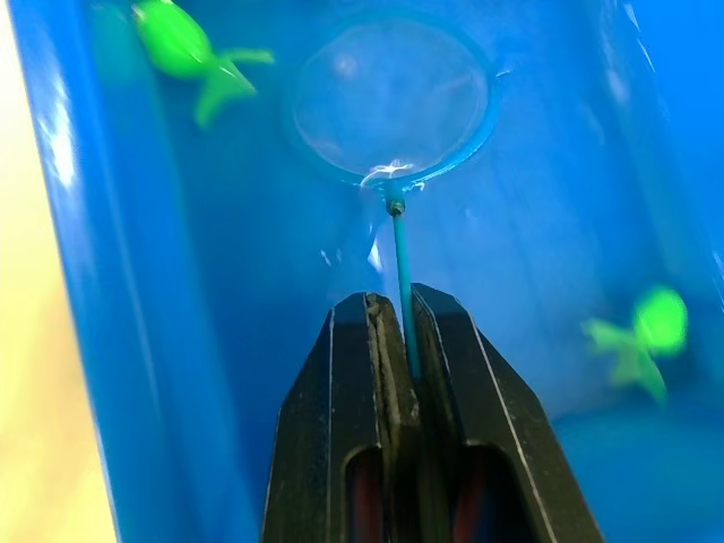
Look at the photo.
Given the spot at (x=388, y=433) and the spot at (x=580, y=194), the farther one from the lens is the spot at (x=580, y=194).
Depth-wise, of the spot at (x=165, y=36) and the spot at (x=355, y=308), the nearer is the spot at (x=355, y=308).
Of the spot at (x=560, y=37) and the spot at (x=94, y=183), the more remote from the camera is the spot at (x=560, y=37).
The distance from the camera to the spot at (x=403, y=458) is 6.2 cm.
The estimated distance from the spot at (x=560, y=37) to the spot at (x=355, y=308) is 14.2 cm.
